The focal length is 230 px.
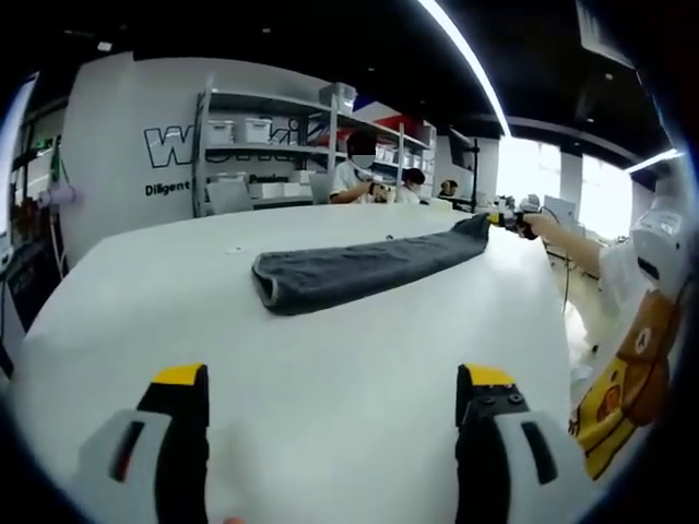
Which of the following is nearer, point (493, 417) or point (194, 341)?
point (493, 417)

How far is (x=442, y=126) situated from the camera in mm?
4858

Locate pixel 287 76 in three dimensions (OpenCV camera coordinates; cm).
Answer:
(-80.2, -263.7, 238.1)

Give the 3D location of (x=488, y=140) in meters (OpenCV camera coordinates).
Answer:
(3.922, -3.354, 4.678)

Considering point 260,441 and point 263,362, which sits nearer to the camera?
point 260,441

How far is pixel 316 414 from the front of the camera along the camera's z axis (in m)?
0.14

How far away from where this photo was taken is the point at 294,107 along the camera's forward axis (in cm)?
221.2

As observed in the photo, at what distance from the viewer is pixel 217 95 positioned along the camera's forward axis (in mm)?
1481

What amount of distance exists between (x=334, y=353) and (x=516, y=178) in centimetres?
655.4

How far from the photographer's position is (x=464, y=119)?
4.58 metres

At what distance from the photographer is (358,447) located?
111 mm

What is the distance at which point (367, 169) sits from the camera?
1817 millimetres

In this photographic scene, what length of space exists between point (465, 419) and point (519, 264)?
0.58 m

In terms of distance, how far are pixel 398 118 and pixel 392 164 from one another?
181.1 cm

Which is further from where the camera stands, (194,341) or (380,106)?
(380,106)

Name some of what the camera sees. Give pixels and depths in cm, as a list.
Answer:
- white table [328, 394]: 15.3 cm

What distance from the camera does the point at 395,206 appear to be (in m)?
1.42

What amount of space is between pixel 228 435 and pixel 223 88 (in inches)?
123.46
